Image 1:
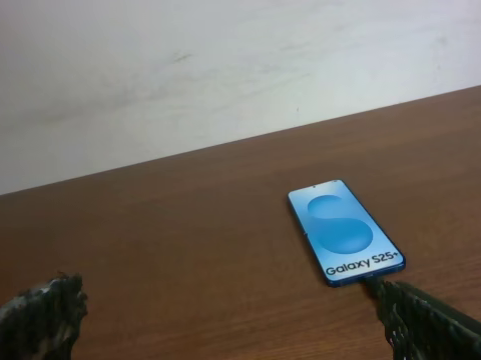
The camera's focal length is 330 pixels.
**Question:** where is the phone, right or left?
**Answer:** Right

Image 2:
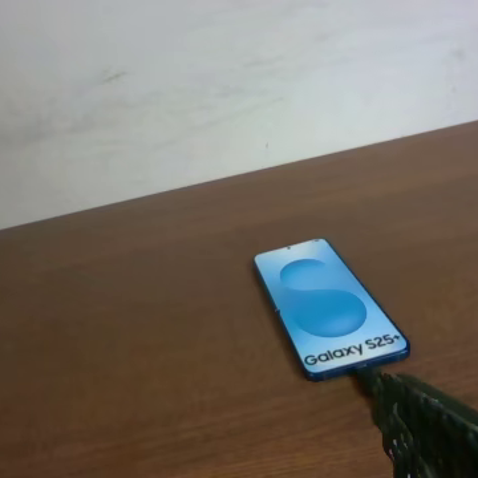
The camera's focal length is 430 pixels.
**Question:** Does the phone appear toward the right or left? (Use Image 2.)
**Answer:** Right

